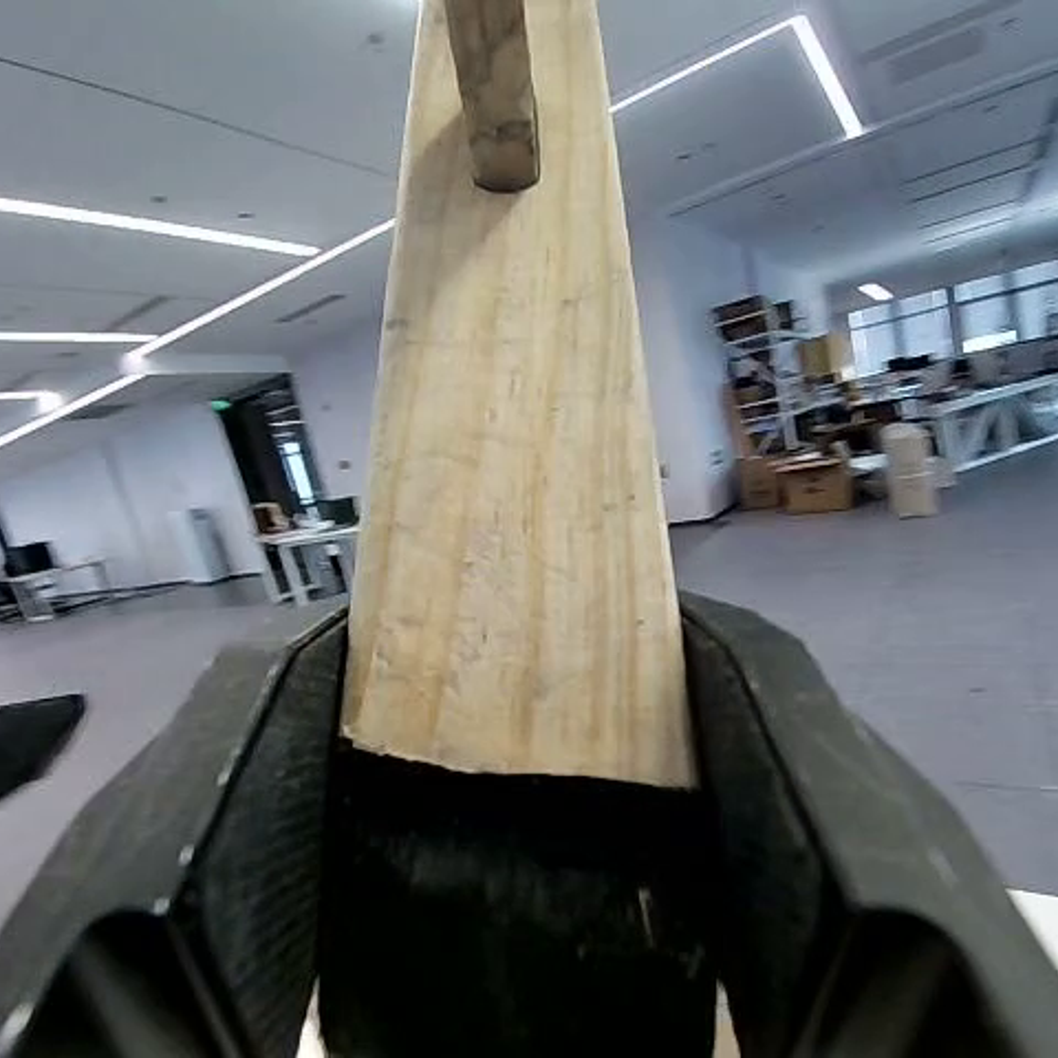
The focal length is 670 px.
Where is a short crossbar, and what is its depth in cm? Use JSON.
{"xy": [492, 91], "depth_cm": 10.3}
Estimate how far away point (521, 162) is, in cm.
10.8
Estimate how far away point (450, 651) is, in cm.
8.0
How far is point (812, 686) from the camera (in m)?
0.066
